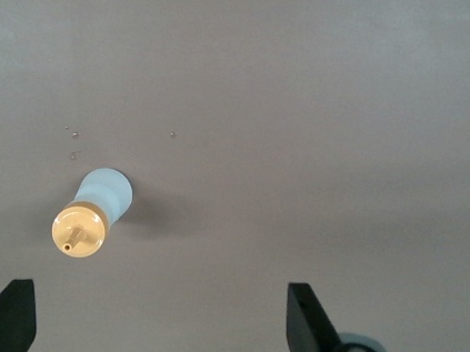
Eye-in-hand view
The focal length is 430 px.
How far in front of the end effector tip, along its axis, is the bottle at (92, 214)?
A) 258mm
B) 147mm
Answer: A
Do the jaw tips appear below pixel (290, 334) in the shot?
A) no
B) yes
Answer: A
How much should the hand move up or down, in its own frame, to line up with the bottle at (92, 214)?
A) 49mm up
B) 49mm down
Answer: B
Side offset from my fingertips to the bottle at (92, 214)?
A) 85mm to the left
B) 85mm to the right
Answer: A
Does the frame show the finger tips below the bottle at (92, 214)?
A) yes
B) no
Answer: A
